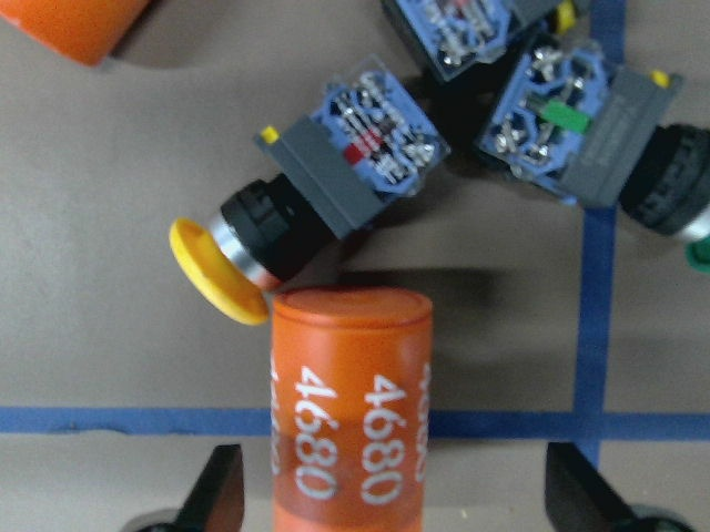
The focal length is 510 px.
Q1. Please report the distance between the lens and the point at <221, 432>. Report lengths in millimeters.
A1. Roughly 183 mm

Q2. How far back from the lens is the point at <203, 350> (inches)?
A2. Roughly 7.0 in

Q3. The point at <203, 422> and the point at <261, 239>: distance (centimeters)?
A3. Roughly 8.2 cm

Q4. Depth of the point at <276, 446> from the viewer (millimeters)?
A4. Roughly 144 mm

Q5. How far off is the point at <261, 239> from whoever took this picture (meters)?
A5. Roughly 0.139 m

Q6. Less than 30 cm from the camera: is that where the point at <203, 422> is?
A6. Yes

